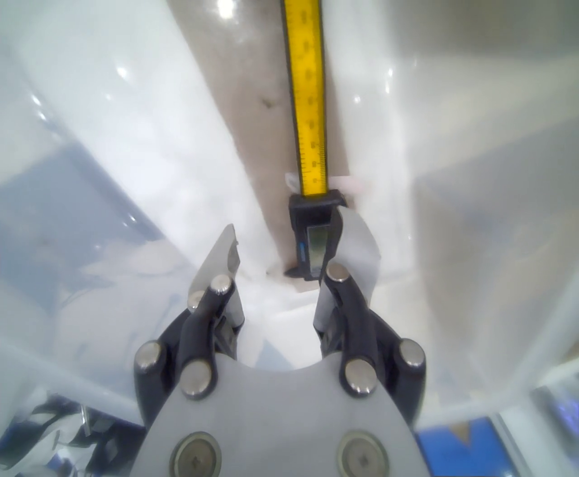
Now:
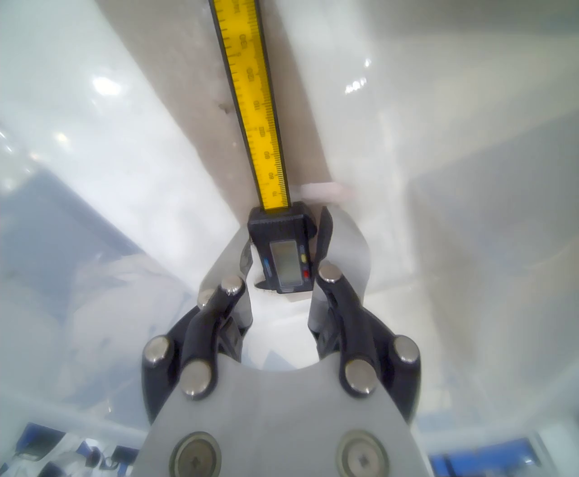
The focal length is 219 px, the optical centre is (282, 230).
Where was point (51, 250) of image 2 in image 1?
[80, 226]
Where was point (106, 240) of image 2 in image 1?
[130, 222]
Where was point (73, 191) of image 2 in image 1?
[105, 171]
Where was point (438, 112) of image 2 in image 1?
[442, 120]
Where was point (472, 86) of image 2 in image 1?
[470, 100]
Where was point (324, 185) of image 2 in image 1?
[343, 179]
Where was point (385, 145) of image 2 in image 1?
[398, 146]
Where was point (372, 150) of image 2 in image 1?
[386, 149]
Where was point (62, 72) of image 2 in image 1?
[119, 56]
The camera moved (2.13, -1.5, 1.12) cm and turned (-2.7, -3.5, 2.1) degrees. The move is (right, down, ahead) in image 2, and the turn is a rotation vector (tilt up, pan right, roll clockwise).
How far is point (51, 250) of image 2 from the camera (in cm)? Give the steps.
Match in image 1: (80, 226)
Lens distortion: too large to triangulate
Estimated depth ≈ 11.3 cm
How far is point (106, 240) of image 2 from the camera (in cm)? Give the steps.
Match in image 1: (130, 222)
Lens distortion: small
Without the rotation = (130, 222) rotated by (2.7, 3.5, -2.1) degrees = (148, 217)
Shift in x = 148 - 106 = 42 px
Pixels from centre = 148 - 282 = -134 px
Depth = (focal length · move right - pixels from centre · move ahead) / shift = (219 · 2.13 - (-134) · 1.12) / 42 = (466.47 - (-150.08)) / 42 = 616.55 / 42 = 14.7 cm
